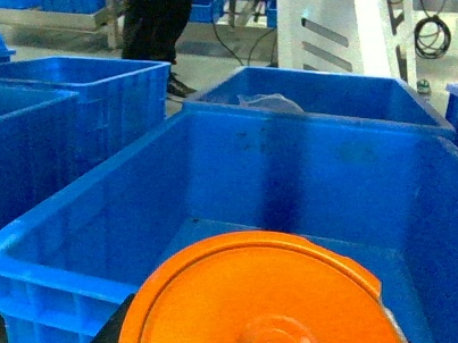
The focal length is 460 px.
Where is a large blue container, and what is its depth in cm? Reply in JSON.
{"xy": [360, 94], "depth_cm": 98.6}
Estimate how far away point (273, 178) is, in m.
0.62
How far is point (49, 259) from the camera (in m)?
0.30
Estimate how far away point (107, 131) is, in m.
0.82
